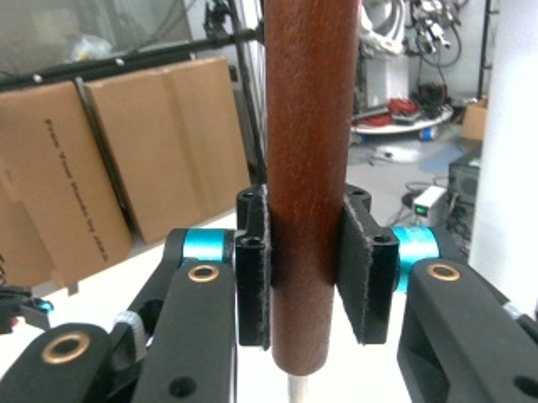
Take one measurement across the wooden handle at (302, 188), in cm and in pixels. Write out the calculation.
Real size ≈ 1.8 cm
Opposite edges: (269, 188), (343, 188)
Apparent size = 343 - 269 = 74 px
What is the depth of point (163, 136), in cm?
199.5
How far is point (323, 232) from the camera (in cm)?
9.2
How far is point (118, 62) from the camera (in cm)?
119.6
